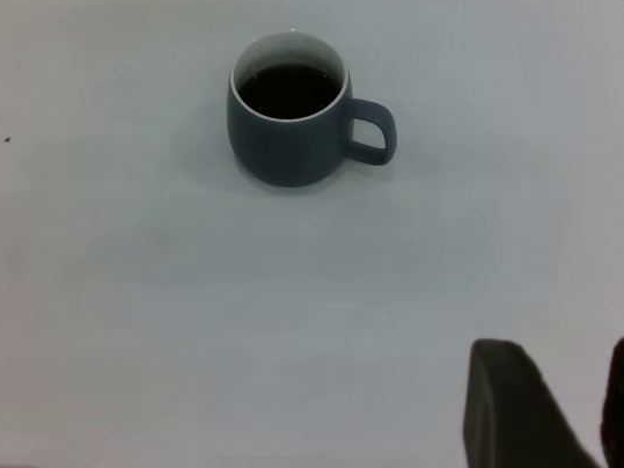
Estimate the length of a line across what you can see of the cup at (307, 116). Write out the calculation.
Actual size ≈ 11.2 cm
Edge pixels: (285, 31), (324, 177)
Apparent size = sqrt((324 - 285)^2 + (177 - 31)^2) = 151 px
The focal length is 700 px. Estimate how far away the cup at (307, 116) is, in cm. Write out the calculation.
Distance from the camera = focal length * actual size / apparent size = 700 * 11.2 / 151 = 51.9 cm
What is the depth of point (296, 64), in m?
0.537
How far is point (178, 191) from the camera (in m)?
0.536
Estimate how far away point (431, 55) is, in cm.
60.8
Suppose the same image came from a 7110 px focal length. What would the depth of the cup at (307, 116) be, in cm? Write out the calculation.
Distance from the camera = focal length * actual size / apparent size = 7110 * 11.2 / 151 = 527.4 cm
